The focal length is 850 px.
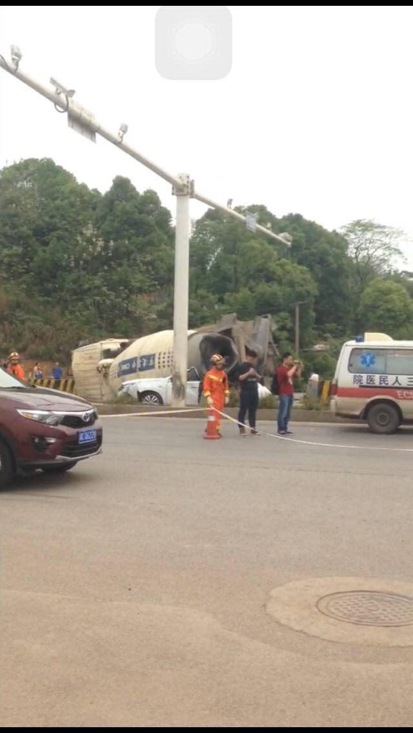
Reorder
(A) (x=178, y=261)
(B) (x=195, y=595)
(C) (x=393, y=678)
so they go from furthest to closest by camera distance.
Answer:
1. (A) (x=178, y=261)
2. (B) (x=195, y=595)
3. (C) (x=393, y=678)

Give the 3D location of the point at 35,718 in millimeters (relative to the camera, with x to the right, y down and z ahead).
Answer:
(-795, 1632, 3932)

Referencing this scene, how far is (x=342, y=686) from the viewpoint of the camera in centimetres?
426

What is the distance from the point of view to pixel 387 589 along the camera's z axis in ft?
19.4

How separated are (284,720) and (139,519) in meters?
4.38

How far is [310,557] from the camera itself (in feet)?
22.3

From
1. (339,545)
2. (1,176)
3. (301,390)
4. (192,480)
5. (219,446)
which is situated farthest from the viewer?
(1,176)

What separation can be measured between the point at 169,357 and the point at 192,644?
23508 mm

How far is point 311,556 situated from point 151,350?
22.1m

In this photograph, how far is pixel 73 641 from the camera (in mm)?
4883

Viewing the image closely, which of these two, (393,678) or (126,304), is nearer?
(393,678)

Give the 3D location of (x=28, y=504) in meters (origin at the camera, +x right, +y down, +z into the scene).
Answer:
(-1.87, 1.45, 8.88)

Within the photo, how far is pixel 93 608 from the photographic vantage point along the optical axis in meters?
5.48

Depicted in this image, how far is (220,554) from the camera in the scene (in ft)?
22.5

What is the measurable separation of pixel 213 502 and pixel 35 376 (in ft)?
87.0

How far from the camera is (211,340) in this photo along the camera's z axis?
28.3m

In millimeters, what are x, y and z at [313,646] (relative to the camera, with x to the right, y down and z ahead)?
(613, 1597, 4840)

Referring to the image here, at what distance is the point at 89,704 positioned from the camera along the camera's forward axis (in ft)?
13.3

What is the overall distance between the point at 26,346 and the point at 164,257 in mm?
9509

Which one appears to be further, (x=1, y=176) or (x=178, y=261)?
(x=1, y=176)

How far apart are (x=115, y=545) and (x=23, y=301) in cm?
4484

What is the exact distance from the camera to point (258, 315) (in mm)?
52844

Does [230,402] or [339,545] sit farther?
[230,402]
